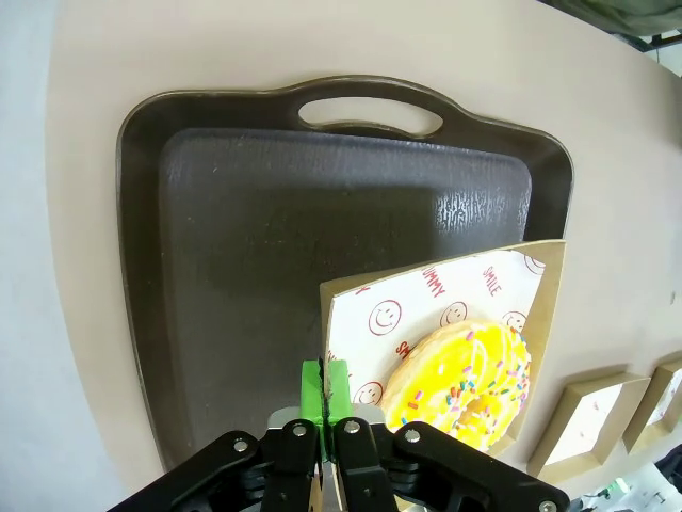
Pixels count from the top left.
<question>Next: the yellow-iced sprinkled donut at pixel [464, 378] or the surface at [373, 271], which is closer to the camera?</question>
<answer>The yellow-iced sprinkled donut at pixel [464, 378].</answer>
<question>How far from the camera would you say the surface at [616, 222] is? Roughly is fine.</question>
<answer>About 29 cm.</answer>
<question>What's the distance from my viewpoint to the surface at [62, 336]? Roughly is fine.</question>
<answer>About 24 cm.</answer>
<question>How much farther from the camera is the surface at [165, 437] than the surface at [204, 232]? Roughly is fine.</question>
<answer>About 4 cm.</answer>
